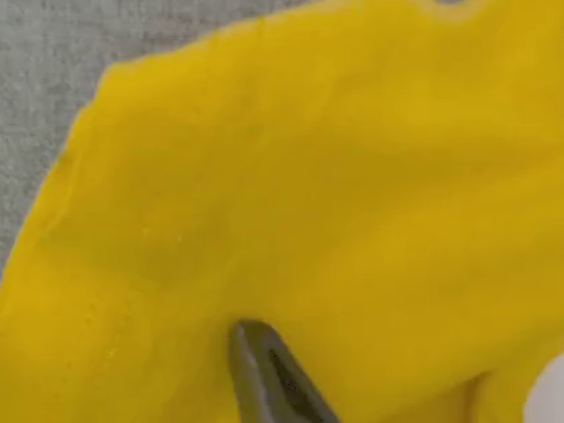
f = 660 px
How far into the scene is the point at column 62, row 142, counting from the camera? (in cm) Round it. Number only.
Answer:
9
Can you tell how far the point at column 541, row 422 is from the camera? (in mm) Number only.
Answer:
115
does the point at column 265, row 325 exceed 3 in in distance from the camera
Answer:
Yes
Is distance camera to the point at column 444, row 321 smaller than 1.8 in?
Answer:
No
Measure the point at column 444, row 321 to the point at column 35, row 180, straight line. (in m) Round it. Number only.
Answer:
0.06
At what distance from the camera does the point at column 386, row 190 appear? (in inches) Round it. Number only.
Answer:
4
